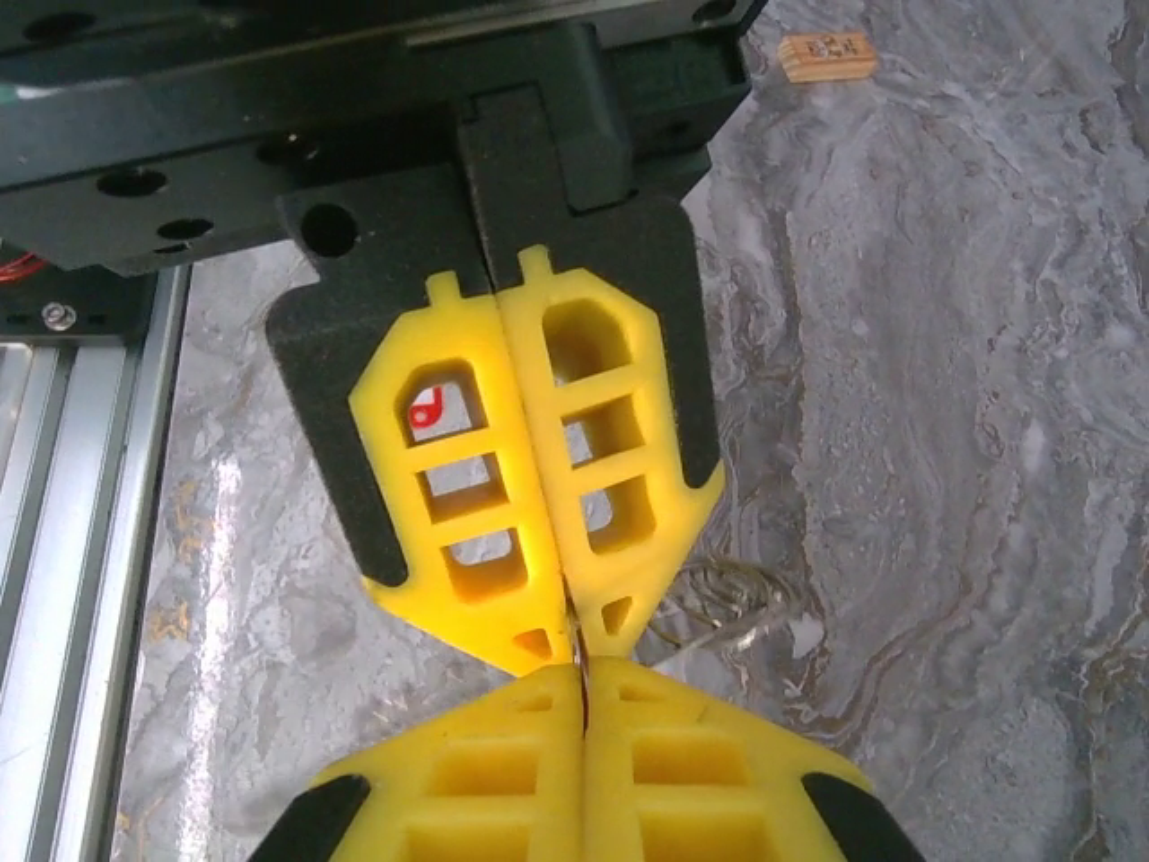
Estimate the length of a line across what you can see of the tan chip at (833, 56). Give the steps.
True size ≈ 6.6 cm
Edges: (780, 59), (875, 54)
Size in the image = sqrt((875 - 780)^2 + (59 - 54)^2) = 95 px
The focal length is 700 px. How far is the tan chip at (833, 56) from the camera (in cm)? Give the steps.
Distance from the camera = focal length * true size / size in the image = 700 * 6.6 / 95 = 48.6 cm
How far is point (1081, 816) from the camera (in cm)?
31.2
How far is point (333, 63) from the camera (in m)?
0.073
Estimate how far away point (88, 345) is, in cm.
33.9
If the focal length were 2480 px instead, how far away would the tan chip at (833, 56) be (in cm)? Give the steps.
Distance from the camera = focal length * true size / size in the image = 2480 * 6.6 / 95 = 172.3 cm
